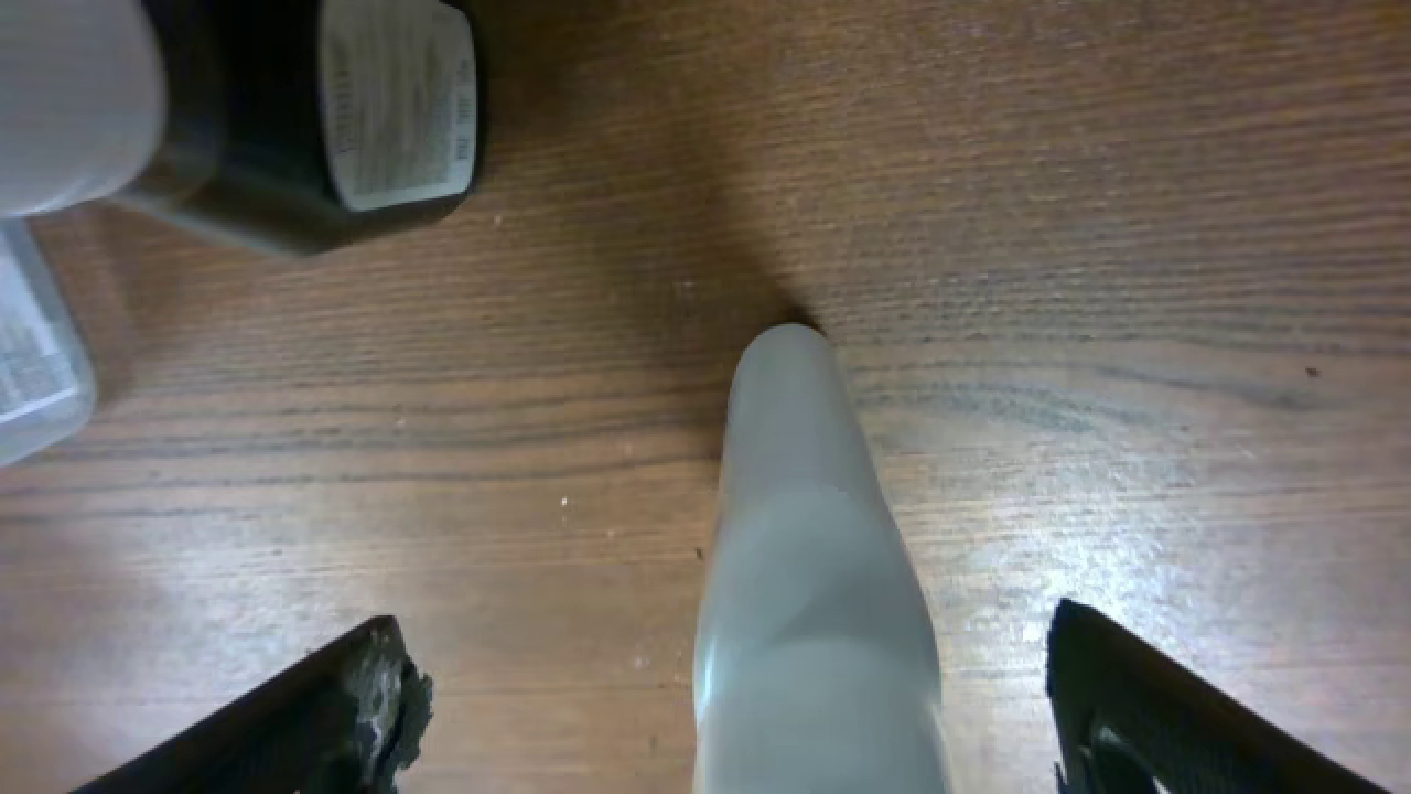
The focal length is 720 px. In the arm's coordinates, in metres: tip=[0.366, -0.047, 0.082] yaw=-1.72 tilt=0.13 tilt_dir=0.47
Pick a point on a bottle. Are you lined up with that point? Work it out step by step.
Bottle: pixel (816, 636)
Spot straight below the gripper: (697, 657)
Offset right in the picture: about 0.015 m
Offset up in the picture: about 0.006 m
Picture right, in the arm's axes = (cos(yaw), sin(yaw)) = (cos(-1.72), sin(-1.72)) = (-0.149, -0.989)
Picture up, in the arm's axes = (-sin(yaw), cos(yaw)) = (0.989, -0.149)
Move = offset right * picture right + offset up * picture up = 0.015 * (-0.149, -0.989) + 0.006 * (0.989, -0.149) = (0.004, -0.016) m
New position = tip + move = (0.366, -0.047) + (0.004, -0.016) = (0.370, -0.063) m
Length of the move = sqrt(0.004^2 + (-0.016)^2) = 0.016 m
Lined up (within 0.02 m)? 0.016 < 0.02, so yes
